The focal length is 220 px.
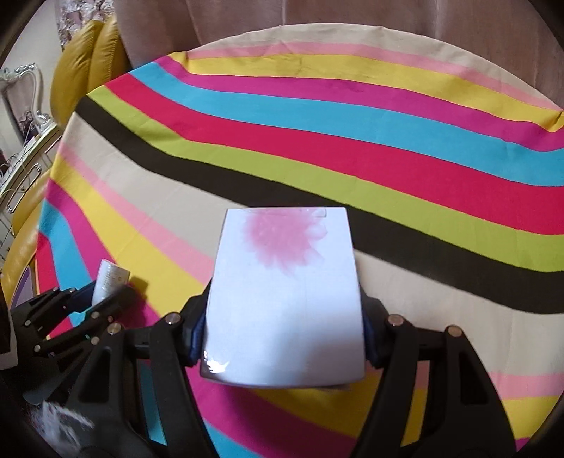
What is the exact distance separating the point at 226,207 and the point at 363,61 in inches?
11.20

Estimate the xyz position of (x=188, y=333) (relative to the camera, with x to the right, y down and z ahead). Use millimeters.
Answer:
(-39, 44, 74)

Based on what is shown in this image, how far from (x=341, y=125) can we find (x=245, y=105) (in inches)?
6.61

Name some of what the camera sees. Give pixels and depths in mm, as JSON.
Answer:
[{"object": "striped cloth", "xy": [317, 141], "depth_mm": 257}]

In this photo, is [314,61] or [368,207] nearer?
[368,207]

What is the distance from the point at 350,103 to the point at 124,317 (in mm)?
381

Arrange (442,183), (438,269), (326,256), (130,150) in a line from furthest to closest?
(130,150), (442,183), (438,269), (326,256)

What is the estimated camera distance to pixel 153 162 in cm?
30.2

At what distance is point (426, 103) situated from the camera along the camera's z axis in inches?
8.49

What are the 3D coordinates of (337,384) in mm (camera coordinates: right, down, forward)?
(21, 64, 68)

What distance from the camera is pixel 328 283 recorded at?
98 millimetres

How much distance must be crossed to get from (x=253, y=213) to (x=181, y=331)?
76 mm

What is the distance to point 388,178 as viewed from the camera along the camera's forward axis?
20.4cm

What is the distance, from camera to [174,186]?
25.4 cm

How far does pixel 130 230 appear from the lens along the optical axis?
0.715 ft

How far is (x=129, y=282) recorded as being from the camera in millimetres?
173

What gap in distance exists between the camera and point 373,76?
24.0 cm

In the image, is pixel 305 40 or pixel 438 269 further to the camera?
pixel 305 40
